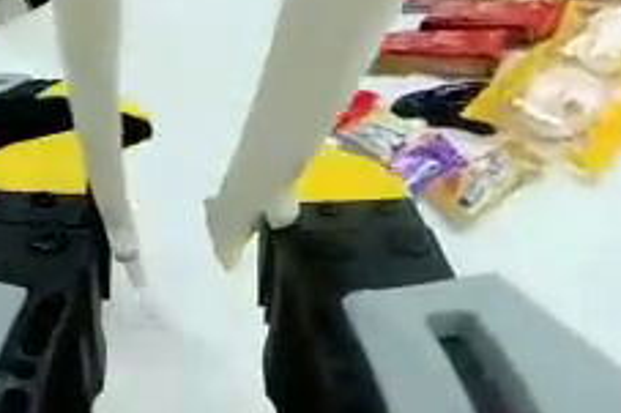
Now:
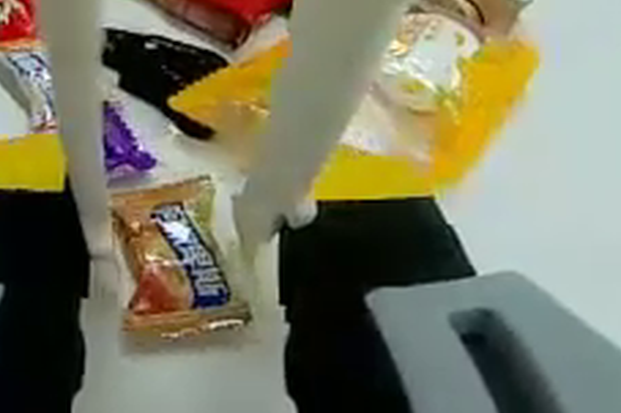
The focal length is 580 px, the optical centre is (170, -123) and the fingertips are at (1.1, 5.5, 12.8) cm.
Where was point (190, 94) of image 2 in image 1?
[476, 108]
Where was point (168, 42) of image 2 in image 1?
[448, 87]
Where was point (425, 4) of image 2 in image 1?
[598, 2]
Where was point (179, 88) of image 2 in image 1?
[464, 108]
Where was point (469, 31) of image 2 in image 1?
out of view
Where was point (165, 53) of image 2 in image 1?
[451, 93]
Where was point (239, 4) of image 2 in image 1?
[485, 49]
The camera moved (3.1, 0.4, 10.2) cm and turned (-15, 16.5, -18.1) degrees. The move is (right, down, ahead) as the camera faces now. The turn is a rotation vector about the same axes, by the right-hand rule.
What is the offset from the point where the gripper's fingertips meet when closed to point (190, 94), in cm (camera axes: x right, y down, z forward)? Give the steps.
In image 1: (476, 108)
Lens distortion: too large to triangulate
Estimated depth ~ 15.5 cm
Right of the camera ~ 0.5 cm
Down from the camera ~ 6.1 cm
From the fingertips = (right, down, depth) - fingertips = (0.5, 6.1, 15.5) - (1.1, 5.5, 12.8) = (-0.6, 0.6, 2.7) cm
Would closing now pinch that exact spot? no
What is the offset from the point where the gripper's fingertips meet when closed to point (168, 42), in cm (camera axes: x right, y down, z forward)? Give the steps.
In image 1: (448, 87)
Lens distortion: too large to triangulate
Estimated depth ~ 17.8 cm
Right of the camera = (x - centre x) * depth / focal length = (168 - 170) * 17.8 / 580 = -0.1 cm
Down from the camera = (y - centre y) * depth / focal length = (42 - (-123)) * 17.8 / 580 = 5.1 cm
From the fingertips = (right, down, depth) - fingertips = (-0.1, 5.1, 17.8) - (1.1, 5.5, 12.8) = (-1.2, -0.4, 5.0) cm
Would closing now pinch that exact spot? no
